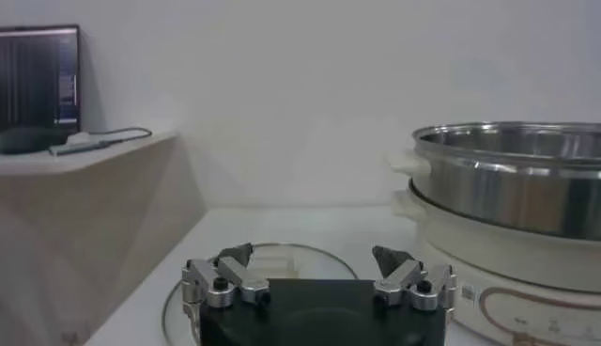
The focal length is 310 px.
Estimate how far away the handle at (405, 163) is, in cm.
36.0
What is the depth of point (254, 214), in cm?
73.8
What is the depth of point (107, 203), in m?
0.782
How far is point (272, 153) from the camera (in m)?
0.725
